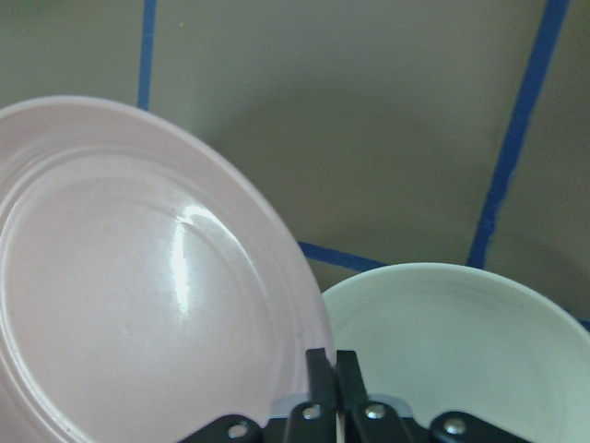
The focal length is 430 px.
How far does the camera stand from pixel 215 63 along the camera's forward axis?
0.281 metres

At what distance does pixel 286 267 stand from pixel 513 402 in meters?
0.180

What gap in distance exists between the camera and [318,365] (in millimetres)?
145

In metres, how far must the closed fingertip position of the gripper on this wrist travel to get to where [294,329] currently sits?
0.023

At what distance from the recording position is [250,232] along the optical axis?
0.168 m

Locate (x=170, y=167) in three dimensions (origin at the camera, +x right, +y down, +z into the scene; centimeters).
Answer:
(-5.0, -2.2, 16.9)

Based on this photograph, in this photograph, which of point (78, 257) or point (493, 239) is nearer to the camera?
point (78, 257)

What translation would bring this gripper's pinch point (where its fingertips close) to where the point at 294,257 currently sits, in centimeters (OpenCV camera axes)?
(-1.4, -4.4, 0.3)

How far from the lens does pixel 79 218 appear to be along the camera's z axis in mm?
185

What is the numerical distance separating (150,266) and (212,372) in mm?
53

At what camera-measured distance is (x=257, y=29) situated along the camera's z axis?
26.7cm

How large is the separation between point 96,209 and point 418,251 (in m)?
0.178

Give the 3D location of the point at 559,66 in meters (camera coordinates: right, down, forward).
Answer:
(0.133, -0.080, 0.217)

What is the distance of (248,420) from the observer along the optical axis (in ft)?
0.357

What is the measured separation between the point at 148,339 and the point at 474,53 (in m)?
0.218

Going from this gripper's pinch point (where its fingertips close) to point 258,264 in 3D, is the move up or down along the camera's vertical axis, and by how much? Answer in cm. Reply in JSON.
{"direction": "up", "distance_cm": 4.1}

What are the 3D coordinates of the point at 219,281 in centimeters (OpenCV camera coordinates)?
(-3.2, 2.4, 17.8)

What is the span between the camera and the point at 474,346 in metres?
0.252

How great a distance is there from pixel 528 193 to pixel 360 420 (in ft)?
0.583

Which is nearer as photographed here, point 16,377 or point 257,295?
point 257,295

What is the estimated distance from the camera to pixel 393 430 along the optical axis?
0.106m

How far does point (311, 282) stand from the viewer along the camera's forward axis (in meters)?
0.161

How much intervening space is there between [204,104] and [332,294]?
15.2 centimetres

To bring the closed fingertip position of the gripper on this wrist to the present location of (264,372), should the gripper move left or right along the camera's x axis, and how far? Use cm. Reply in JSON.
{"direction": "left", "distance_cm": 2.6}

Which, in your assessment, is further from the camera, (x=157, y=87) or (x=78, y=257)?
(x=157, y=87)

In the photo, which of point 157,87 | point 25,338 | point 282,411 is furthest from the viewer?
point 157,87

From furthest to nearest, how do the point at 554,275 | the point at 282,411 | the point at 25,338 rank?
the point at 554,275 > the point at 25,338 > the point at 282,411
